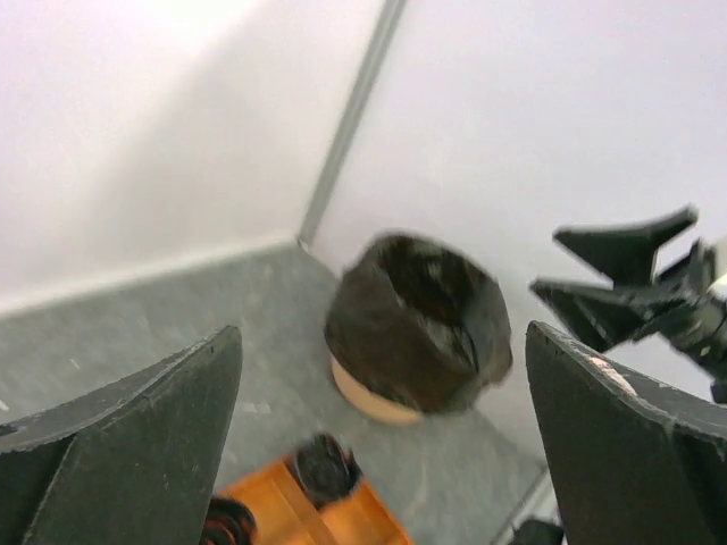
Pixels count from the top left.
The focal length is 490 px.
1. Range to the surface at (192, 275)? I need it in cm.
93.2
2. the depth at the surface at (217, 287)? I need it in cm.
93.0
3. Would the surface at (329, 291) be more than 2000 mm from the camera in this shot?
no
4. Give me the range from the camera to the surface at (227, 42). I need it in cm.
74.3
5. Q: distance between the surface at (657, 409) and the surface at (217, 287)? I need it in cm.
90.9
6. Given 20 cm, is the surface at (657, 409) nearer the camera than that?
yes
